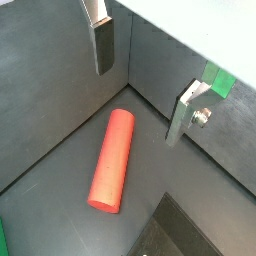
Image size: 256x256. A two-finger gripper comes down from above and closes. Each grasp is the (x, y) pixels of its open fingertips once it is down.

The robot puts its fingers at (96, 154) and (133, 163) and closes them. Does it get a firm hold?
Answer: Yes

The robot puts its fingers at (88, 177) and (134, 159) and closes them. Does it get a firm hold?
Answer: Yes

